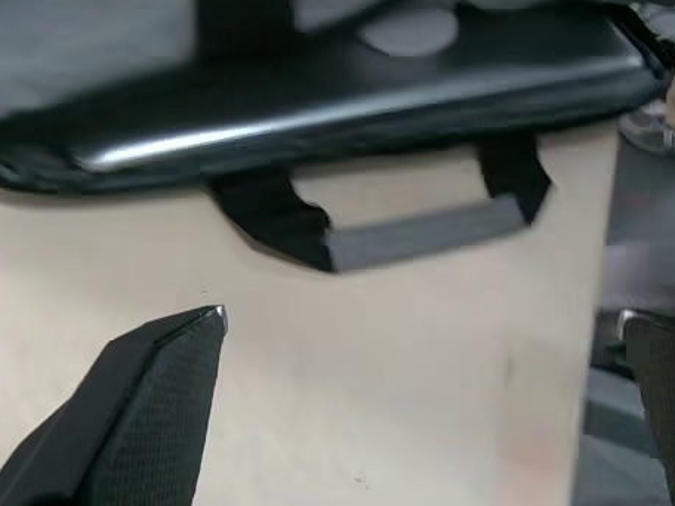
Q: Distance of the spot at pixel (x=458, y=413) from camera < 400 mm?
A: yep
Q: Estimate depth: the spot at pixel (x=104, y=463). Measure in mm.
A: ~61 mm
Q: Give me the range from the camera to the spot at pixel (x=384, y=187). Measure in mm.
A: ~272 mm
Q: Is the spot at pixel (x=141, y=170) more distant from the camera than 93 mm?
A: yep
